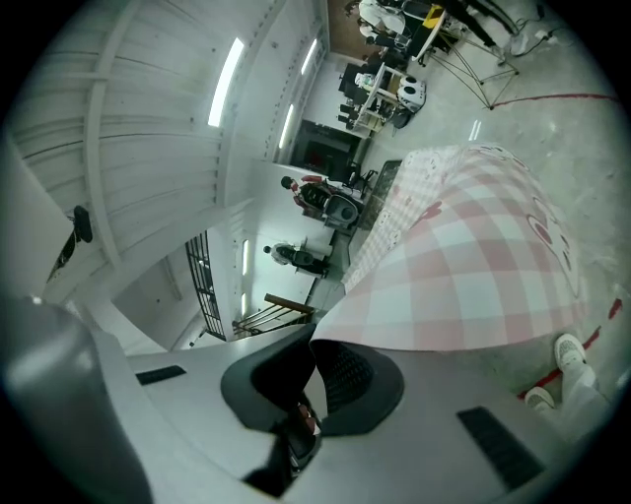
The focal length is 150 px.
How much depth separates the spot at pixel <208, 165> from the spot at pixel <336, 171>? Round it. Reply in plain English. Depth difference is 1.5 metres.
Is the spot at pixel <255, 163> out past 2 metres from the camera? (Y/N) Y
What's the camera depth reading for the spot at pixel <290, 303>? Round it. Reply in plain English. Maybe 3.7 metres.
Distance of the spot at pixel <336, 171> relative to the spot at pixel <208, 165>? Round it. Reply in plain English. About 2.8 metres.
